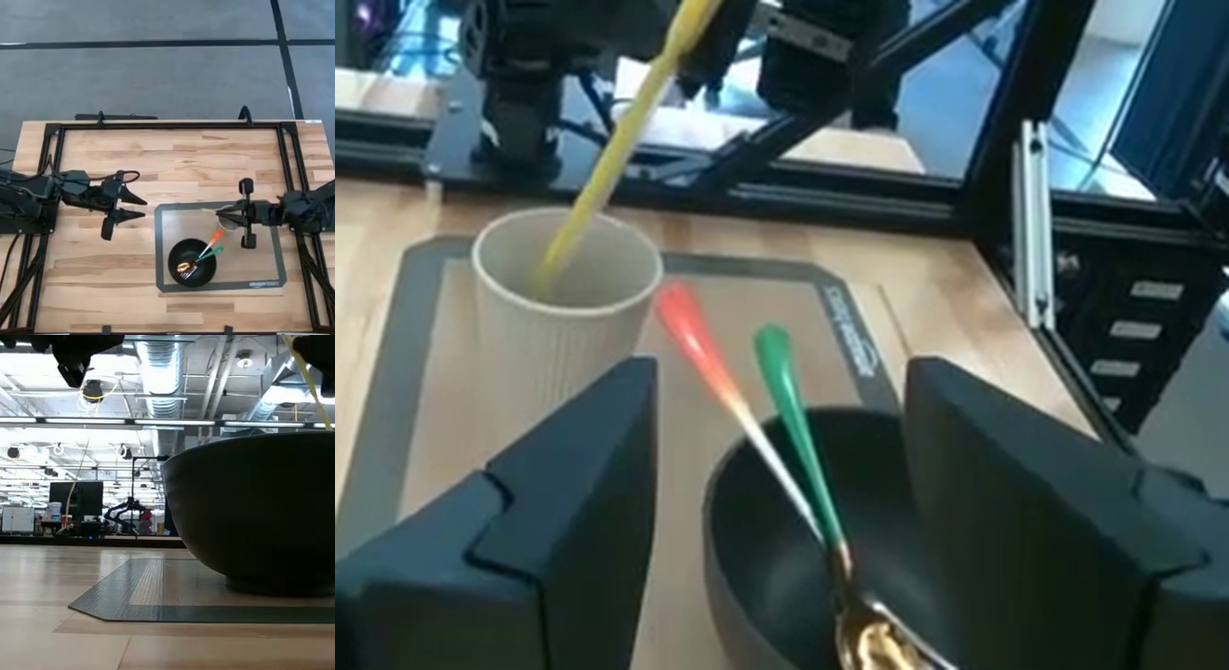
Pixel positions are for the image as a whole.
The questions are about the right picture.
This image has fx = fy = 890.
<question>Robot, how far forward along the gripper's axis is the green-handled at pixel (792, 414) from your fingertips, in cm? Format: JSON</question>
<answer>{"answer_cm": 23.4}</answer>
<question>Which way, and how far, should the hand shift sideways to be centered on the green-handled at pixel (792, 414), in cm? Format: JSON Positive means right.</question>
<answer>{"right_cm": 2.5}</answer>
